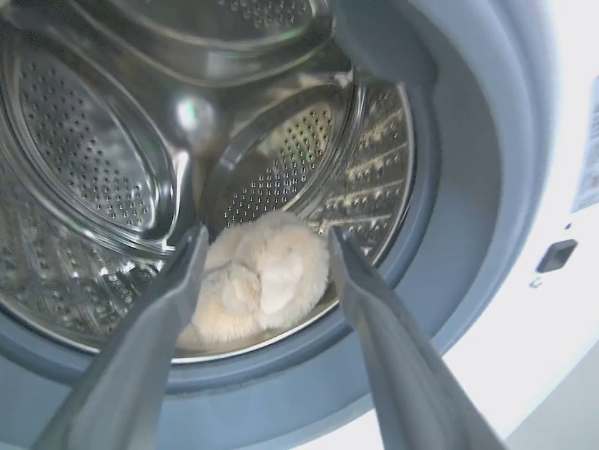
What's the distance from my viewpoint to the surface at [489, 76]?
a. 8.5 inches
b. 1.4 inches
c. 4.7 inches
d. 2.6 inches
c
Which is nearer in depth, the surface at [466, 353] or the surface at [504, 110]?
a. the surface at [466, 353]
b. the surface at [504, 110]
b
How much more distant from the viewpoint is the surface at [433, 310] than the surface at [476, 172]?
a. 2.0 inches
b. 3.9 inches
a
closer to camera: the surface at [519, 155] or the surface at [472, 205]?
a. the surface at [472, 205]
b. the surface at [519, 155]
b
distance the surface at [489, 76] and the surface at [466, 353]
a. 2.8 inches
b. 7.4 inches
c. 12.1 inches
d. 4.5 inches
b
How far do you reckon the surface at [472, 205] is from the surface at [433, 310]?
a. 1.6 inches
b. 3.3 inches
b
